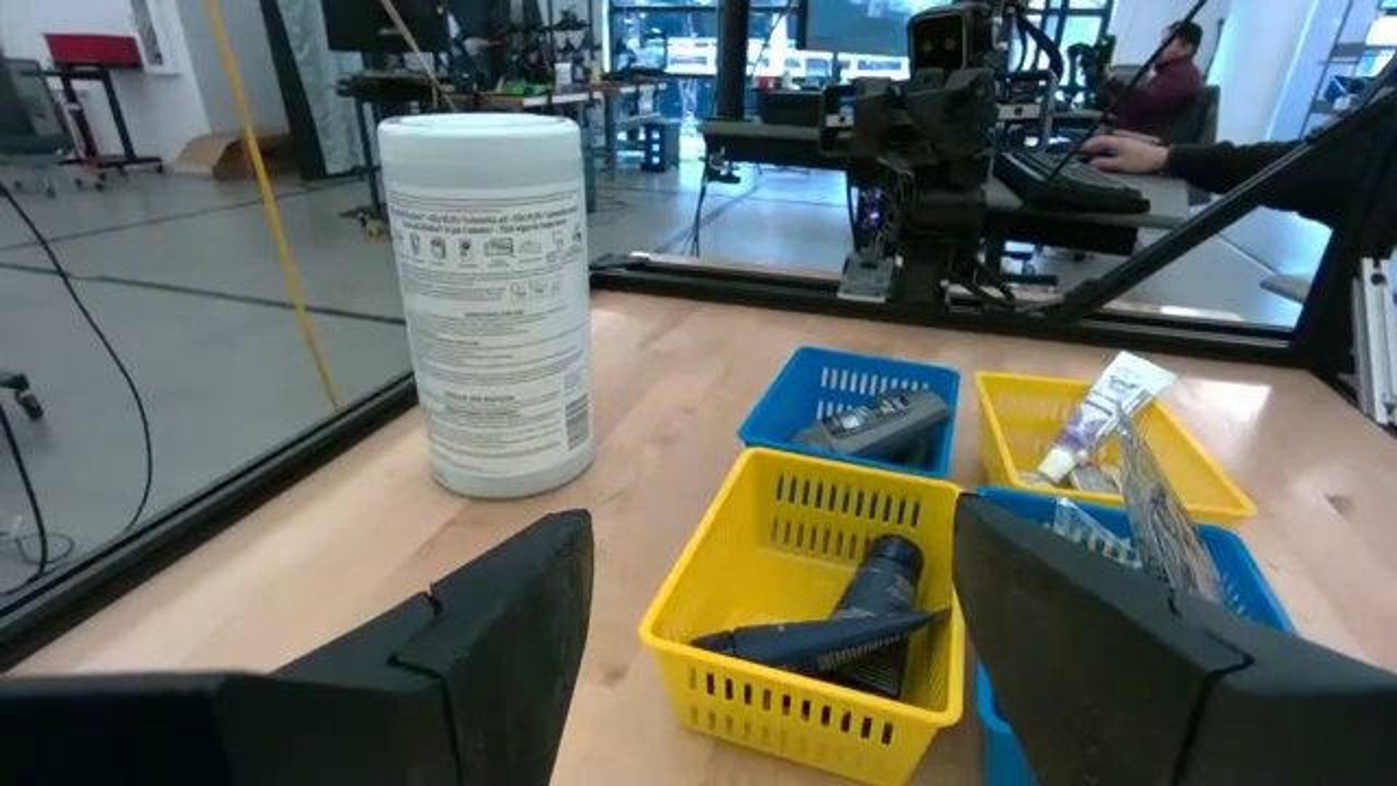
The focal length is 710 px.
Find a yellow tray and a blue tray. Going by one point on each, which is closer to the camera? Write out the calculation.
Yellow tray: at (802, 509), depth ≈ 37.4 cm
Blue tray: at (832, 380), depth ≈ 50.8 cm
Comparison: 37.4 < 50.8
Closer to the camera: yellow tray
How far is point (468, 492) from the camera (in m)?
0.425
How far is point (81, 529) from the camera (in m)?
1.644
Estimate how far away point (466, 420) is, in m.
0.403
